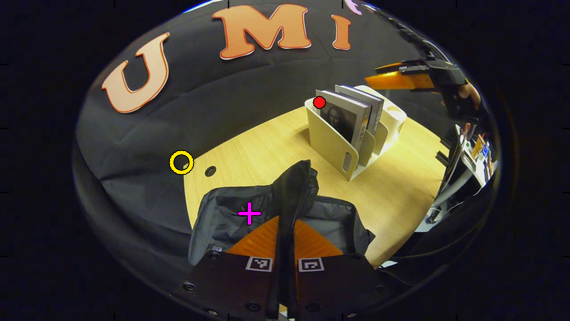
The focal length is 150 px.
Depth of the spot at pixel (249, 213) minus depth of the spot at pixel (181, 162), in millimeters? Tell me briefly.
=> -251 millimeters.
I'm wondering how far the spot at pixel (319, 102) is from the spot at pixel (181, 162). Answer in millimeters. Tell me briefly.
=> Straight line: 693 millimeters.
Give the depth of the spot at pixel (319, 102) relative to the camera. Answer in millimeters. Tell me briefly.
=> About 373 millimeters from the camera.
